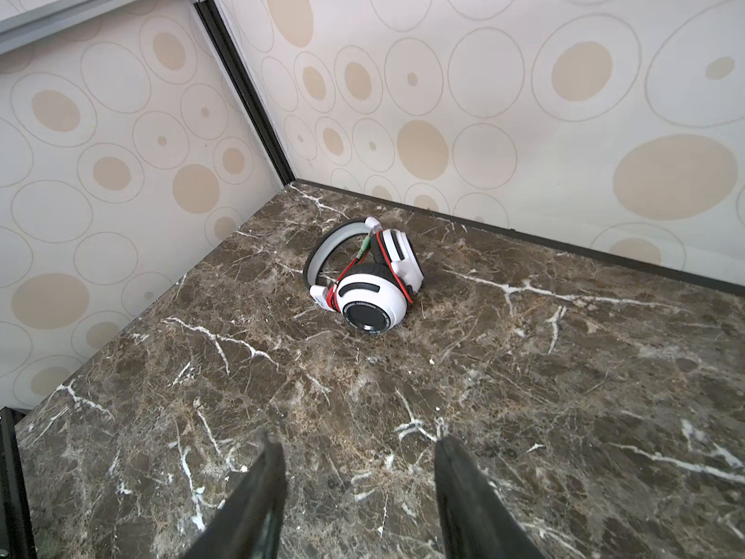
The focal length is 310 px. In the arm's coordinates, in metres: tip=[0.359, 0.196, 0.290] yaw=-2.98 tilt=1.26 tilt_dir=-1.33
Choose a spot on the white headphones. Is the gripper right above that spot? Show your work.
White headphones: at (370, 294)
Going straight down, the gripper lands at: (439, 555)
Gap right in the picture ≈ -0.036 m
Gap up in the picture ≈ 0.230 m
Picture right, in the arm's axes = (cos(yaw), sin(yaw)) = (cos(-2.98), sin(-2.98)) = (-0.987, -0.161)
Picture up, in the arm's axes = (-sin(yaw), cos(yaw)) = (0.161, -0.987)
Move = gap right × picture right + gap up × picture up = -0.036 × (-0.987, -0.161) + 0.230 × (0.161, -0.987) = (0.073, -0.221) m
Target = tip + move = (0.359, 0.196) + (0.073, -0.221) = (0.432, -0.025) m
Distance to move = √(0.073² + (-0.221)²) = 0.233 m
Lined up (within 0.02 m)? 0.233 ≥ 0.02, so no
